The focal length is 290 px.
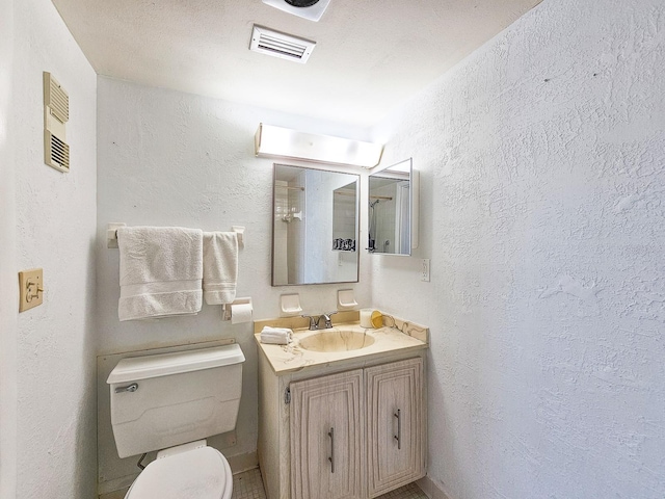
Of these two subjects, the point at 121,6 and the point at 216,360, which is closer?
the point at 121,6

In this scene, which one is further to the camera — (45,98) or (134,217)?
(134,217)

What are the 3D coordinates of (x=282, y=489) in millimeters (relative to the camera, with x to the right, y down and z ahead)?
(-214, 1016, 1247)

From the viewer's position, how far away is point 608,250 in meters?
0.85

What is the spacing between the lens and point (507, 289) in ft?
3.73

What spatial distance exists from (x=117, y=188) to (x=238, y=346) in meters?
1.02

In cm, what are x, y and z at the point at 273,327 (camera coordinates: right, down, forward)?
(-34, 46, 171)

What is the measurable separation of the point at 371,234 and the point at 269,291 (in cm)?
74

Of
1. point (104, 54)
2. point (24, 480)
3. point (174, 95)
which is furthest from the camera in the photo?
point (174, 95)

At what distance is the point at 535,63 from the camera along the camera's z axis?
3.41ft

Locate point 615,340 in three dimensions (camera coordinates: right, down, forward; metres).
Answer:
(0.81, 0.26, 0.84)

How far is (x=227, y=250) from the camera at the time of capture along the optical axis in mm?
1570

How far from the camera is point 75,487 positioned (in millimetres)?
1161

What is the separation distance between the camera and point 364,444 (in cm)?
140

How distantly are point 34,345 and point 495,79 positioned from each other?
6.06ft

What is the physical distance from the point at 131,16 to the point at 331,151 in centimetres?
108

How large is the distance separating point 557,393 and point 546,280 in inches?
14.7

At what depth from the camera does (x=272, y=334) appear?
1.56 m

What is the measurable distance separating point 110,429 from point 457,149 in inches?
85.2

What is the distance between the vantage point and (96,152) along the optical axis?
4.64 ft

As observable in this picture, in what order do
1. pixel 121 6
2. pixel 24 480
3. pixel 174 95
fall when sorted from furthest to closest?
1. pixel 174 95
2. pixel 121 6
3. pixel 24 480

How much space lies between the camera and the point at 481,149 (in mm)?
1247
